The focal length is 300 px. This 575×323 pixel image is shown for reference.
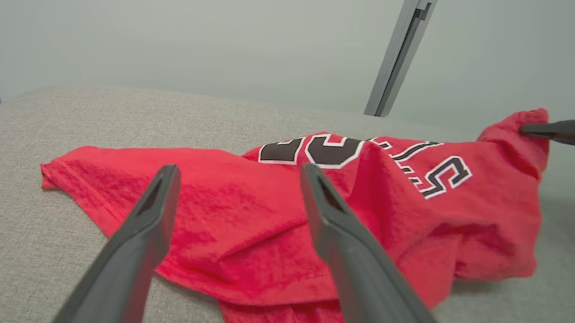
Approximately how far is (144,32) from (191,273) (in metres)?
0.595

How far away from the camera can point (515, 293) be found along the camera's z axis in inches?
9.07

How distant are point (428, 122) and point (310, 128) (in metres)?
0.534

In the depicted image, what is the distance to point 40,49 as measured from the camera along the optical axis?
0.595 metres

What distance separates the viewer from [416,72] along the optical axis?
72.0 centimetres

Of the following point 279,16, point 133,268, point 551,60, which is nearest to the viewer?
point 133,268

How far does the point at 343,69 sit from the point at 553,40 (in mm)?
450

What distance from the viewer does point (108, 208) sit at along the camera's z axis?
0.212m

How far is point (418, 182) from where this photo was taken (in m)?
0.241

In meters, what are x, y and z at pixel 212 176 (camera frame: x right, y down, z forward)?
(-0.054, 0.011, 0.217)

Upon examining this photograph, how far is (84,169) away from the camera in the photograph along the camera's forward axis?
21.8 cm

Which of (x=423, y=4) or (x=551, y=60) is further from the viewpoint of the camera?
(x=551, y=60)

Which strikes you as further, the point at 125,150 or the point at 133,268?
the point at 125,150

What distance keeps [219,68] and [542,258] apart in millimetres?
604

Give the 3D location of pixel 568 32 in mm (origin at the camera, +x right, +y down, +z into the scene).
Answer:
(599, -275, 670)

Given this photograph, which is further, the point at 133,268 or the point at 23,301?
the point at 23,301

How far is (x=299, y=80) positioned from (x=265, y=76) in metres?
0.080

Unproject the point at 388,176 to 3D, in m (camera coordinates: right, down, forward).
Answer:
(0.060, 0.009, 0.193)

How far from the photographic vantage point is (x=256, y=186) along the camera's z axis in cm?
21.0

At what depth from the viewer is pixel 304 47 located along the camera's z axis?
0.653 metres

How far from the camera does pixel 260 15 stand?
0.604 meters

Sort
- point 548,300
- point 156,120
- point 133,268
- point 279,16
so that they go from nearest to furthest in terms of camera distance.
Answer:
point 133,268 < point 548,300 < point 156,120 < point 279,16

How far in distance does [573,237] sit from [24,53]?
37.73 inches
